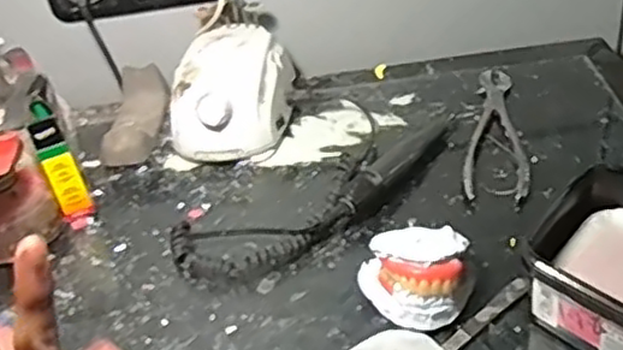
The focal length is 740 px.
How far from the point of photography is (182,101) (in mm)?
692

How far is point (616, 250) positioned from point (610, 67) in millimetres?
290

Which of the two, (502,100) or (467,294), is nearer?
(467,294)

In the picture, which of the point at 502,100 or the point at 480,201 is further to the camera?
the point at 502,100

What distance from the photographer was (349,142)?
72.0cm

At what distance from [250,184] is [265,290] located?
0.12 metres

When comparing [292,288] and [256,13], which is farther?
[256,13]

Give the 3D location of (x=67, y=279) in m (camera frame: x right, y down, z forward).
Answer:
(-0.192, 0.081, 0.618)

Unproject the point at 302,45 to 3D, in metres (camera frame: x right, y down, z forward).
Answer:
(-0.009, -0.142, 0.802)

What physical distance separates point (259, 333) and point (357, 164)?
0.18 meters

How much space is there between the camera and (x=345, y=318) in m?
0.56

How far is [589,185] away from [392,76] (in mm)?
292

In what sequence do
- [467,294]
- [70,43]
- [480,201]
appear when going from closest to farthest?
[467,294] → [480,201] → [70,43]

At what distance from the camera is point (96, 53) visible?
2.575 ft

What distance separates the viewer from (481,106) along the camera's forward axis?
727 mm

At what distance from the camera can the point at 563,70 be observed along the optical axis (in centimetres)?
76.0

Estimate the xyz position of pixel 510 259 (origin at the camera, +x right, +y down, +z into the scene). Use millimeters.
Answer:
(156, 65, 579)

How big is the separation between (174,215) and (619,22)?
0.55 m

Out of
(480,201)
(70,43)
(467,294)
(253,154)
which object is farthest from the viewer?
(70,43)

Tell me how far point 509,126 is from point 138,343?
0.38 metres

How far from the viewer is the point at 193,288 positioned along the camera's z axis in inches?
23.51

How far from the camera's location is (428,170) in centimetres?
67.8

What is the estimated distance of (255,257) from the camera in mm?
601
